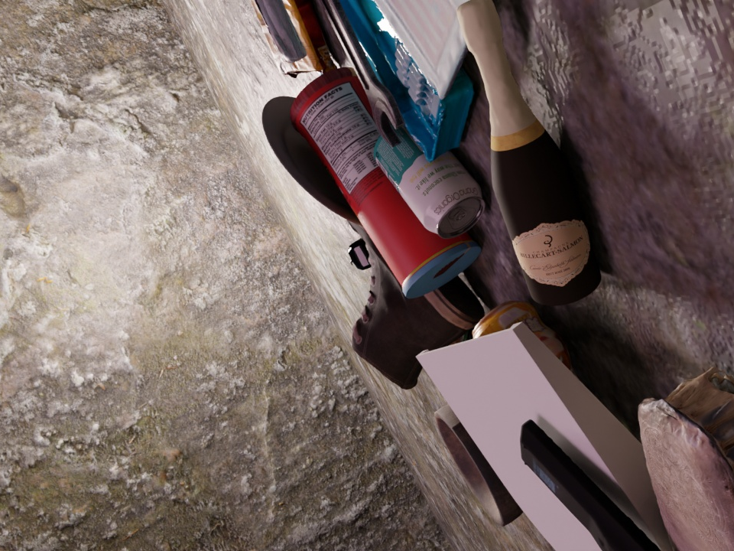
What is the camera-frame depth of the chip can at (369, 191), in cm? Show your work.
Edges: (305, 86), (448, 283)
Real span parallel to the image plane ≈ 22.9 cm
Apparent span = √((448 - 305)² + (283 - 86)²) = 243 px
Focal length ≈ 700 px
Distance = focal length · real span / apparent span = 700 · 22.9 / 243 = 66.0 cm
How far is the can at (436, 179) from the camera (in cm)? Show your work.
Edges: (399, 131), (471, 228)
Real span parallel to the image plane ≈ 10.0 cm
Apparent span = √((471 - 399)² + (228 - 131)²) = 121 px
Distance = focal length · real span / apparent span = 700 · 10.0 / 121 = 57.9 cm
